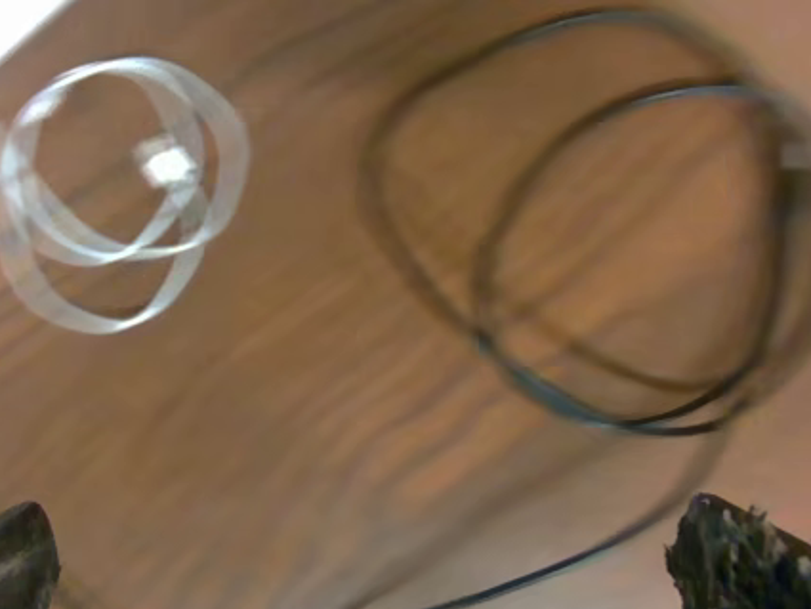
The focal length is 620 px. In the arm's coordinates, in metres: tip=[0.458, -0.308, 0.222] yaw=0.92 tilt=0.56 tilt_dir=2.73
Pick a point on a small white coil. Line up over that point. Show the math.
Small white coil: pixel (37, 226)
Spot straight below the gripper: (417, 459)
Offset right in the image: about -0.221 m
Offset up in the image: about 0.130 m
Image right, in the arm's axes = (cos(yaw), sin(yaw)) = (cos(0.92), sin(0.92)) = (0.606, 0.796)
Image up, in the arm's axes = (-sin(yaw), cos(yaw)) = (-0.796, 0.606)
Move = offset right * image right + offset up * image up = -0.221 * (0.606, 0.796) + 0.130 * (-0.796, 0.606) = (-0.237, -0.097) m
Goal = tip + move = (0.458, -0.308) + (-0.237, -0.097) = (0.221, -0.405) m
Distance to move = sqrt((-0.237)^2 + (-0.097)^2) = 0.256 m
Lined up already (within 0.02 m)? 0.256 >= 0.02, so no
